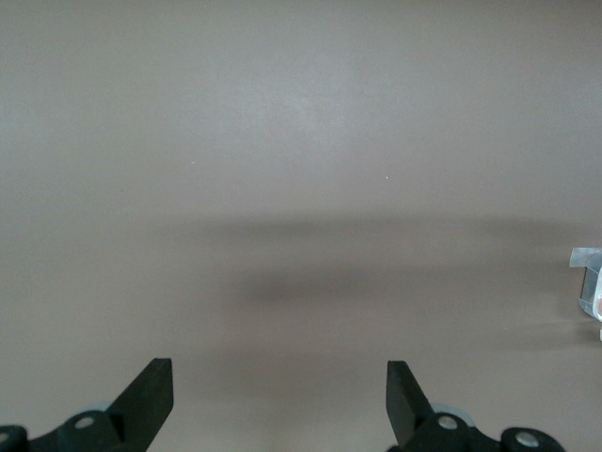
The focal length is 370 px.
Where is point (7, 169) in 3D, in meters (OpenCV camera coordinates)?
(-0.421, -0.087, 0.512)

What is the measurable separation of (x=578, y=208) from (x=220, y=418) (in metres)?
0.645

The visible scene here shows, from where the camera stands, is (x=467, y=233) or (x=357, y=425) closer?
(x=467, y=233)

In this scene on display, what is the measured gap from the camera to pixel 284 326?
56.4 centimetres

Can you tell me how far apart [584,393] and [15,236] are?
36.35 inches

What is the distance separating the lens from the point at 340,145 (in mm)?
513

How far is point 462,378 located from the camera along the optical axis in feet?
1.921

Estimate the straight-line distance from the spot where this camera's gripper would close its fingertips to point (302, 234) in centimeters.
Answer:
37.7

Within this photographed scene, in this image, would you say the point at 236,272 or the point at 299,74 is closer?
the point at 299,74

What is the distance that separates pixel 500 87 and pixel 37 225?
0.691m

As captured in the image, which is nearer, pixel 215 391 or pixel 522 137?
pixel 522 137

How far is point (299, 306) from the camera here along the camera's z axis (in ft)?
1.831

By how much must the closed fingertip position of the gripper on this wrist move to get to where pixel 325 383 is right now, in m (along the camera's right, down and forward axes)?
(0.046, 0.184, 0.419)

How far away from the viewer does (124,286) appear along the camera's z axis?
1.800ft

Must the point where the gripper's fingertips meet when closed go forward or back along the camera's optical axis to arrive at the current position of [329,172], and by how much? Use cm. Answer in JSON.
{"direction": "forward", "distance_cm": 35.6}

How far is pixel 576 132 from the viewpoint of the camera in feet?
1.685

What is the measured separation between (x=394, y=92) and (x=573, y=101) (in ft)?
0.828

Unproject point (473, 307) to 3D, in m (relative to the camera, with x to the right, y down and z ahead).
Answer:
(0.263, 0.120, 0.563)

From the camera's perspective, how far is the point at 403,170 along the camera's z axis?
1.710 feet

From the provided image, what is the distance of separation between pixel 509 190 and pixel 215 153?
427 mm

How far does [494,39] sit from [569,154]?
7.78 inches

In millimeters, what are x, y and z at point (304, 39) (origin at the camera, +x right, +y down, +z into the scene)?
(0, -256, 486)

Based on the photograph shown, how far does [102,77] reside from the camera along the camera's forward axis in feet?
1.611

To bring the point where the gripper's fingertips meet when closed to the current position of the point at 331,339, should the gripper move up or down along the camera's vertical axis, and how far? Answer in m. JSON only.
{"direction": "down", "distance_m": 0.108}

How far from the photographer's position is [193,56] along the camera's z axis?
1.601 ft
